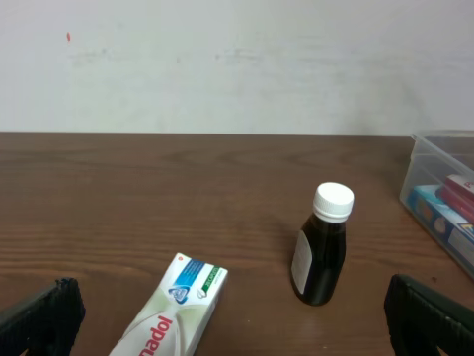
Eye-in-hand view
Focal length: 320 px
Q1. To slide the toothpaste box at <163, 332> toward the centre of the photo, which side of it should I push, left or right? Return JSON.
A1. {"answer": "left"}

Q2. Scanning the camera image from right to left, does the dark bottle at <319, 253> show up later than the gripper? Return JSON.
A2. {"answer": "no"}

